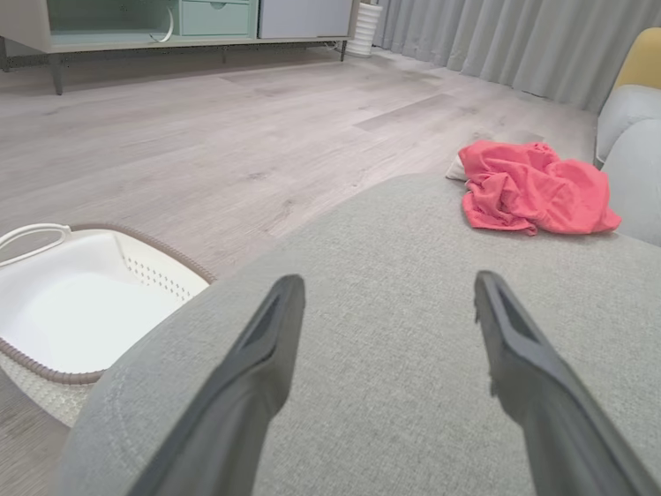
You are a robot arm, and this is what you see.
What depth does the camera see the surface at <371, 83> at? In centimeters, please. The surface at <371, 83> sits about 258.0 cm away.
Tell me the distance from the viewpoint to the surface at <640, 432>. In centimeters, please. Its depth is about 22.0 cm.
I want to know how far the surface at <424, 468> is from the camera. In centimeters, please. Its depth is about 20.7 cm.
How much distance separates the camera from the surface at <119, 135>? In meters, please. 1.381 m from the camera.
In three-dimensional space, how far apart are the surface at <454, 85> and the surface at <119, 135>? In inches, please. About 93.8 in apart.
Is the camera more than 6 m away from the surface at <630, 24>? No.
